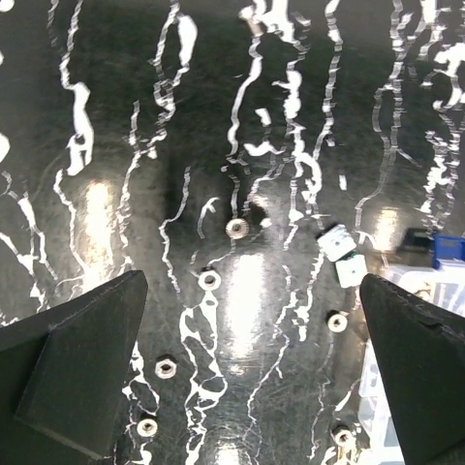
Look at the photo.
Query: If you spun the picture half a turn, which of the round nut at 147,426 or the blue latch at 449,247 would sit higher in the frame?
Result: the round nut
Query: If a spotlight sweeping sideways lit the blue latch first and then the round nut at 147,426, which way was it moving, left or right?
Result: left
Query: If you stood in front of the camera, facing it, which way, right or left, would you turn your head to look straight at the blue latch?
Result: left
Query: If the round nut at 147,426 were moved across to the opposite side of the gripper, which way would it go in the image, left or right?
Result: right
